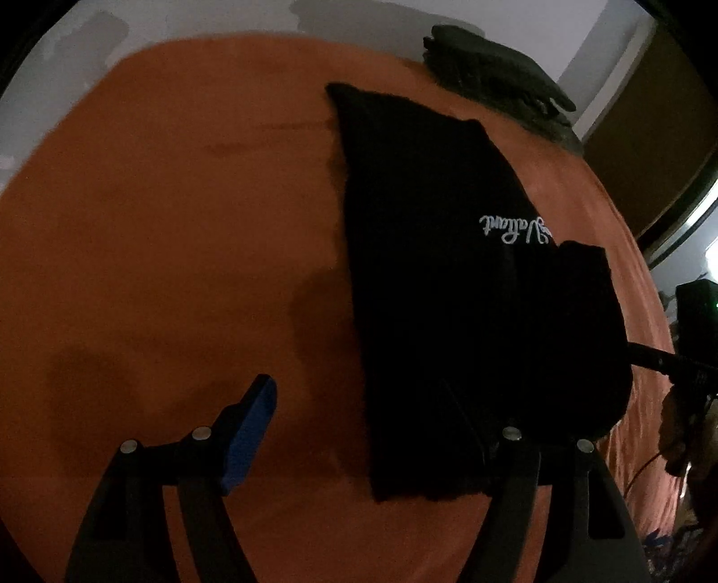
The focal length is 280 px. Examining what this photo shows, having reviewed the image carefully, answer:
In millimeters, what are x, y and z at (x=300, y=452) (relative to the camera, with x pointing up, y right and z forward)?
(-86, -33, 139)

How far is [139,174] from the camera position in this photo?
0.172 m

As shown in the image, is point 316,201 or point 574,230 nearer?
point 316,201

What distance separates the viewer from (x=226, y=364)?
0.484ft

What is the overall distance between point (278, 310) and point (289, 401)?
5.7 cm

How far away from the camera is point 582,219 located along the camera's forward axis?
366mm

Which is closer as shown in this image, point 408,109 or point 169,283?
point 169,283

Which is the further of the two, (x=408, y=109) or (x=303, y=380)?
(x=408, y=109)

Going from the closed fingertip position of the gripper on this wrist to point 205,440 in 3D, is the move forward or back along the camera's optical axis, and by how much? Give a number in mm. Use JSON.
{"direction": "back", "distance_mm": 63}

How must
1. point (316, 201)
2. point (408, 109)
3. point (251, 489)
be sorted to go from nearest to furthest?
point (251, 489) < point (316, 201) < point (408, 109)

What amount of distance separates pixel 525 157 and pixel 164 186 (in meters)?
0.554

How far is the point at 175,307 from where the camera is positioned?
15.0 centimetres

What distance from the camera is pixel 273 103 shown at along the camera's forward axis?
260 mm

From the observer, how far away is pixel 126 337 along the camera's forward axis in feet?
0.430

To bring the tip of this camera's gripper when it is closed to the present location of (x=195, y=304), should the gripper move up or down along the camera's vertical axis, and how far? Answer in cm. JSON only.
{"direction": "up", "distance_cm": 3.3}

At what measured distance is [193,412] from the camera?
129 millimetres

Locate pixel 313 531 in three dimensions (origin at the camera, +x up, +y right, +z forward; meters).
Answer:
(-0.134, -0.026, 0.119)

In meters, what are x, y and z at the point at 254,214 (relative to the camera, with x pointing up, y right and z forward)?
(0.067, -0.079, 0.194)

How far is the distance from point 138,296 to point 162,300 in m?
0.021

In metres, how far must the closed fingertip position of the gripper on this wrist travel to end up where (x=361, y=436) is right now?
0.050

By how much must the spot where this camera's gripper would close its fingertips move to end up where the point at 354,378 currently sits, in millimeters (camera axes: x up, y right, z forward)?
(-12, -2, 36)

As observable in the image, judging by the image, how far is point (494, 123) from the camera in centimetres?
43.3

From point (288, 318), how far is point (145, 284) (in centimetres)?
10.6

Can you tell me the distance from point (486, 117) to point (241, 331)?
1.951ft

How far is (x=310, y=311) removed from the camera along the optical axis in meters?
0.177

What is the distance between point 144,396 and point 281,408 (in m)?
0.088

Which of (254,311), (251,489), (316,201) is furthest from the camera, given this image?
(316,201)
